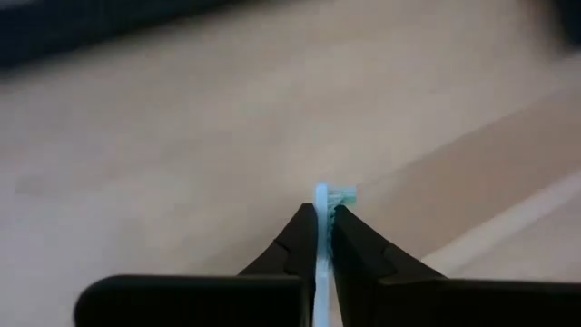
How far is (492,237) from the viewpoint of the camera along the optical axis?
0.487 feet

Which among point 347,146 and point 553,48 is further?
point 553,48

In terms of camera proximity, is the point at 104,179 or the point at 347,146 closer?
the point at 104,179

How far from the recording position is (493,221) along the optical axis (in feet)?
0.490

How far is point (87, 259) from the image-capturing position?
112 millimetres

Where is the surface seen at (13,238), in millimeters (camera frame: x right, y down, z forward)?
(-103, 27, 107)

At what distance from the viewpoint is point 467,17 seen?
155mm

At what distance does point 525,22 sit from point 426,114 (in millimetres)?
86

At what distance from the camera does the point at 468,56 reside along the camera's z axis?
15.4cm

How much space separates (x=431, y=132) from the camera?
146 mm

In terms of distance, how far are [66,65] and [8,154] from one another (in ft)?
0.131

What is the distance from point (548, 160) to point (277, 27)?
0.161 m

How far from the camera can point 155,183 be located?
118mm

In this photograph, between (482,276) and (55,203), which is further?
(482,276)

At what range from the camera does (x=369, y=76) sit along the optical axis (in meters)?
0.141

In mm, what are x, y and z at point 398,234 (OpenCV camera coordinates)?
(50, 32, 138)

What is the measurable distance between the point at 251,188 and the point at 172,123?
4.2 centimetres

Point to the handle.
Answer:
(323,272)
